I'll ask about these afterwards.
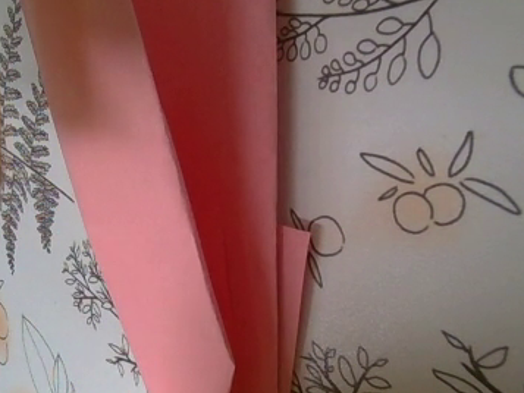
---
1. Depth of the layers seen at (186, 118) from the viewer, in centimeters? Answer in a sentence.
From the lens, the layers seen at (186, 118) are about 8.8 centimeters away.
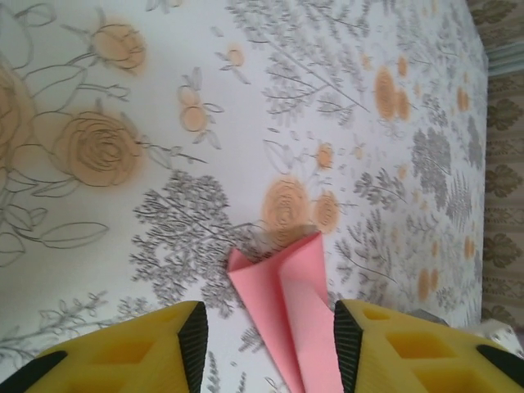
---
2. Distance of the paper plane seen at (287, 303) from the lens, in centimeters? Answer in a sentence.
In this image, the depth of the paper plane seen at (287, 303) is roughly 17.0 centimeters.
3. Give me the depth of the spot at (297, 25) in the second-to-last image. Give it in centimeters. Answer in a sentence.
The spot at (297, 25) in the second-to-last image sits 8.1 centimeters from the camera.
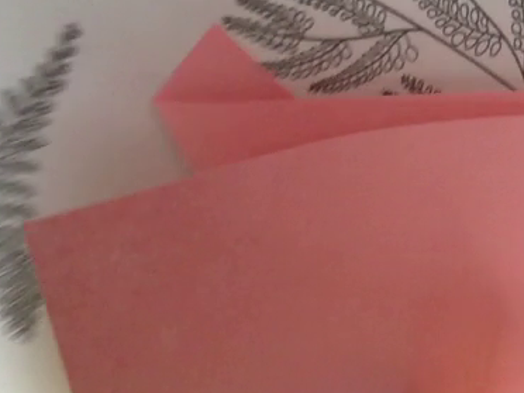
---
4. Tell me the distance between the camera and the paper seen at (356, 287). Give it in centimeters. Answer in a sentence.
The distance from the camera to the paper seen at (356, 287) is 7.5 centimeters.
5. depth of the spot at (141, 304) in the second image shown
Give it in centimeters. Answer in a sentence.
Looking through the camera, the spot at (141, 304) in the second image shown is about 12.4 centimeters away.
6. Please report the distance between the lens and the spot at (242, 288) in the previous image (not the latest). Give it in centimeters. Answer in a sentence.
The distance between the camera and the spot at (242, 288) in the previous image (not the latest) comes out to 15.6 centimeters.
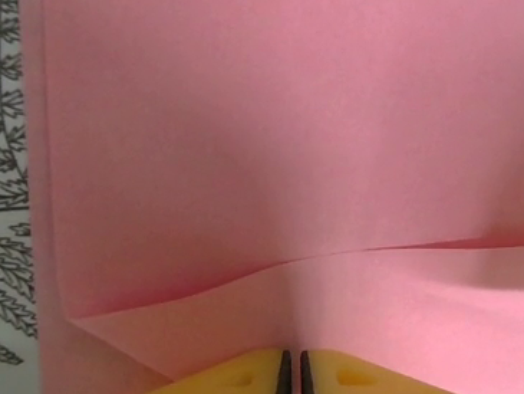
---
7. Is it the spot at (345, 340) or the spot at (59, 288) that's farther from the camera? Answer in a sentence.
Looking at the spot at (345, 340) and the spot at (59, 288), the one further back is the spot at (345, 340).
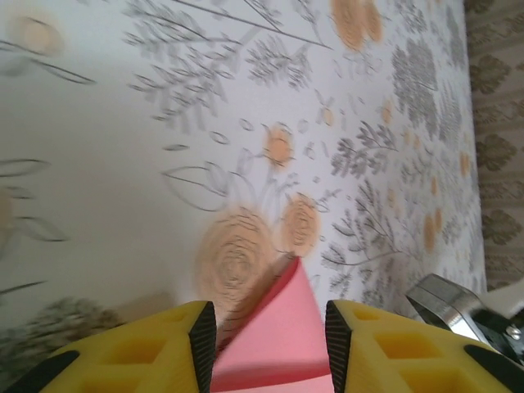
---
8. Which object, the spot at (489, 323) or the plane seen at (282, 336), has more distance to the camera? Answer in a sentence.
In terms of distance to the camera, between the spot at (489, 323) and the plane seen at (282, 336) the larger belongs to the spot at (489, 323).
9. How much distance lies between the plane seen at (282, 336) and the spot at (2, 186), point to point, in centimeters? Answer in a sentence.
The Euclidean distance from the plane seen at (282, 336) to the spot at (2, 186) measures 10.4 centimeters.
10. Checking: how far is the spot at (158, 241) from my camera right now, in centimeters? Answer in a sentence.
The spot at (158, 241) is at a depth of 9.5 centimeters.
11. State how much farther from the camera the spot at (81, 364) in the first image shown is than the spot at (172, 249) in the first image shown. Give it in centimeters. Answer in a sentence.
Taking the spot at (172, 249) in the first image shown as the reference, the spot at (81, 364) in the first image shown is farther away by 2.8 centimeters.
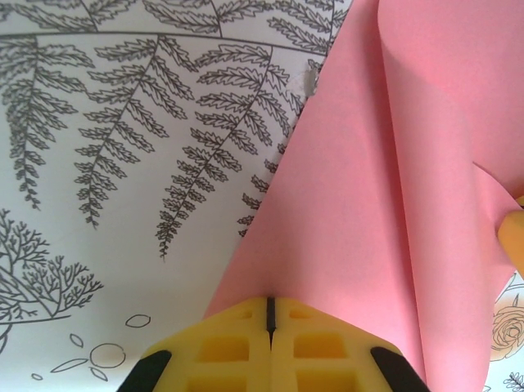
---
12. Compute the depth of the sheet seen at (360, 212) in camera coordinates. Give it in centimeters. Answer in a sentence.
Along the camera's viewing axis, the sheet seen at (360, 212) is 9.0 centimeters out.
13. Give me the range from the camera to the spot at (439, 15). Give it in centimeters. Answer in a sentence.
As far as I can tell, the spot at (439, 15) is 7.7 centimeters from the camera.
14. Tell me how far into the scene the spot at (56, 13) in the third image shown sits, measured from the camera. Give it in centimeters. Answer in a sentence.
The distance between the lens and the spot at (56, 13) in the third image shown is 7.2 centimeters.
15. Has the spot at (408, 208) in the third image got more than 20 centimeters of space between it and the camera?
No.
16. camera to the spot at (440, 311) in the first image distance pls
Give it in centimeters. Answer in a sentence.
The camera sees the spot at (440, 311) in the first image at a depth of 6.9 centimeters.
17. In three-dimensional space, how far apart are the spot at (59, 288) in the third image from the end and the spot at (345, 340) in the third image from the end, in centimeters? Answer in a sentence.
Measured point to point, the spot at (59, 288) in the third image from the end and the spot at (345, 340) in the third image from the end are 4.9 centimeters apart.
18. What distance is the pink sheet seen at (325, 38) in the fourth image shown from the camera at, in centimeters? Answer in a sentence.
The z-distance from the camera to the pink sheet seen at (325, 38) in the fourth image shown is 8.0 centimeters.
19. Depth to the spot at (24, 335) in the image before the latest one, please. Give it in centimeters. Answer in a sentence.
Measured from the camera, the spot at (24, 335) in the image before the latest one is 6.9 centimeters away.
